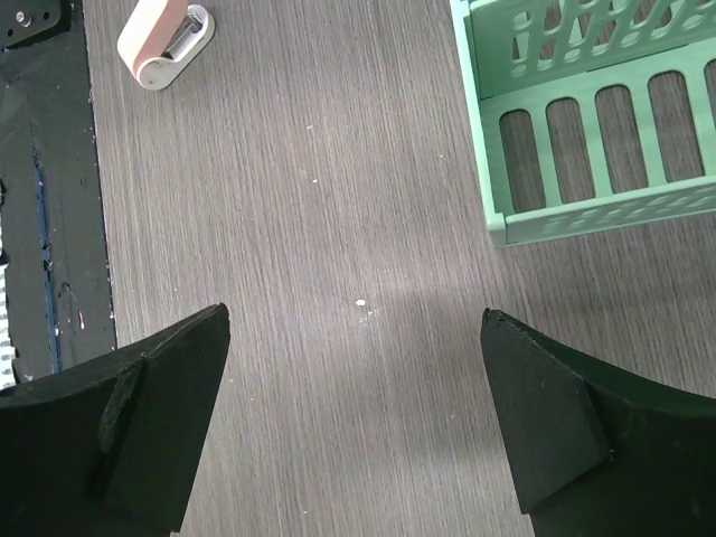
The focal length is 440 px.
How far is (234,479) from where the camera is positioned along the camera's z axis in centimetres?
28.3

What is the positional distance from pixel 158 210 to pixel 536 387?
0.938 feet

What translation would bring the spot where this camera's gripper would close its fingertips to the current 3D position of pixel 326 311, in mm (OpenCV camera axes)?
(-18, 8, 117)

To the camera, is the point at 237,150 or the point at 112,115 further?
the point at 112,115

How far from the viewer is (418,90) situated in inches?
9.99

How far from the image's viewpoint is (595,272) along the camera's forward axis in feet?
0.726

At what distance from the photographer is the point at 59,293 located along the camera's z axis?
33.6cm

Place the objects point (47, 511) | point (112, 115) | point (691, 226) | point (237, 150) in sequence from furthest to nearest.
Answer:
1. point (112, 115)
2. point (237, 150)
3. point (691, 226)
4. point (47, 511)

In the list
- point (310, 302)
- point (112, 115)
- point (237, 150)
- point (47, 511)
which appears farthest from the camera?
point (112, 115)

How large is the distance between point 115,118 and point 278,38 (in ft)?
0.462

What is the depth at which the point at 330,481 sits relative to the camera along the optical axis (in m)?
0.262

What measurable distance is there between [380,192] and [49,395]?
20.7 centimetres

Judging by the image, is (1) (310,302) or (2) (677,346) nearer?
(2) (677,346)

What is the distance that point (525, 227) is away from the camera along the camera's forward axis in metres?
0.176

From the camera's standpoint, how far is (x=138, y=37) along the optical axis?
10.86 inches

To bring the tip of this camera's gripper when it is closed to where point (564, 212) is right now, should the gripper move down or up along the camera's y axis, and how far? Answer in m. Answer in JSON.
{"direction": "up", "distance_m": 0.038}

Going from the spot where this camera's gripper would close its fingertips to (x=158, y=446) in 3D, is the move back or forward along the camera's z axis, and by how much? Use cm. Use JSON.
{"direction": "back", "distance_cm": 4.9}

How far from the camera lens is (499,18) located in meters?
0.165

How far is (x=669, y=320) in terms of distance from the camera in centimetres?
21.0

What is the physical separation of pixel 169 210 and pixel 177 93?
0.084m

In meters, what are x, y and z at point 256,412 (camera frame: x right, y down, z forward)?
(-0.066, 0.092, 0.279)

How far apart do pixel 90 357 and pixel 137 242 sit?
0.095 m

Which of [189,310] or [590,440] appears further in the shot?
[189,310]

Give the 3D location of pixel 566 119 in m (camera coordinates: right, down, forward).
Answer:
(0.108, -0.078, 0.227)

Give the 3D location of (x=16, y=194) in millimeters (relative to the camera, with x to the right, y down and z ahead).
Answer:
(-279, -60, 352)

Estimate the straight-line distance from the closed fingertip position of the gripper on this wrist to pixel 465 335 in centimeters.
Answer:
11.1

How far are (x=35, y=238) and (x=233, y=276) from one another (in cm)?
18.6
